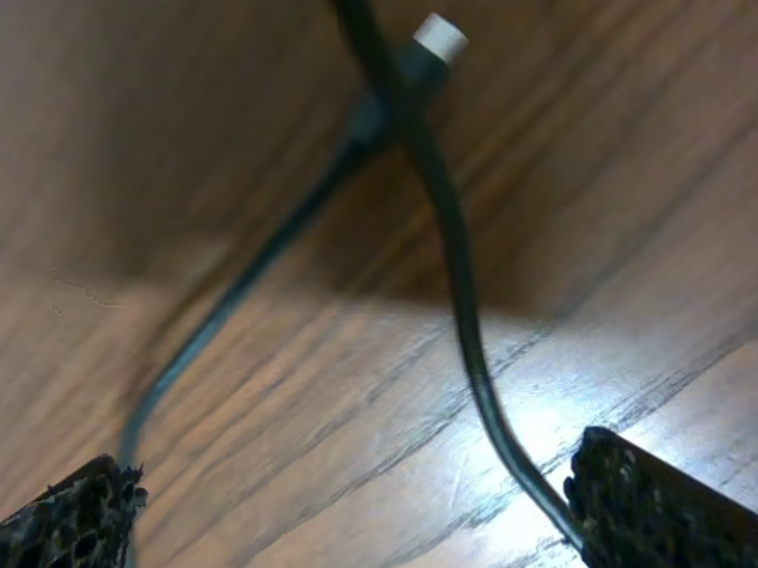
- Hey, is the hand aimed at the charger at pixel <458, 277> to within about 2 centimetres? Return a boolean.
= false
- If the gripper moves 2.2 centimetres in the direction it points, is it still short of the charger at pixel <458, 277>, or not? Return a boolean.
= true
